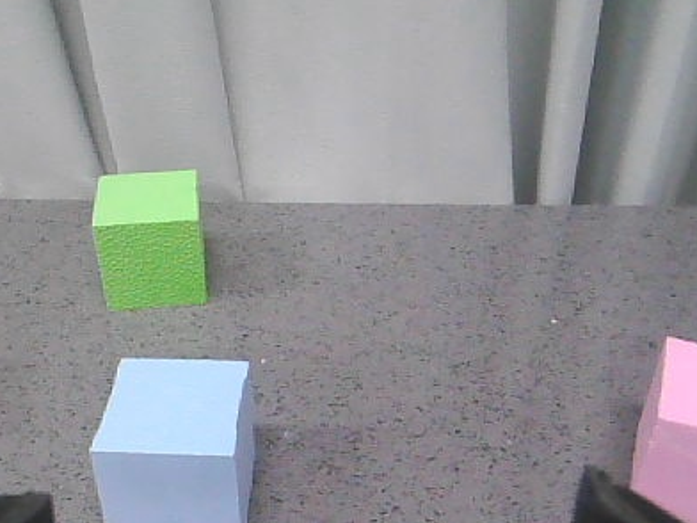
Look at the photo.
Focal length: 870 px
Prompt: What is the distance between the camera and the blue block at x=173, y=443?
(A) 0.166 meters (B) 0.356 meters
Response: B

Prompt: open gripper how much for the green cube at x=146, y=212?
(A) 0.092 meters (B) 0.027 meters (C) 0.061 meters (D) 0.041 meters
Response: C

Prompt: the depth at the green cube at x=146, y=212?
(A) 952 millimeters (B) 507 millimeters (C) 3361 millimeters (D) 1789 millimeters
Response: B

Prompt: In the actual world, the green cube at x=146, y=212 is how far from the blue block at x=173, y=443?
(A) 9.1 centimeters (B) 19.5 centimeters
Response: B

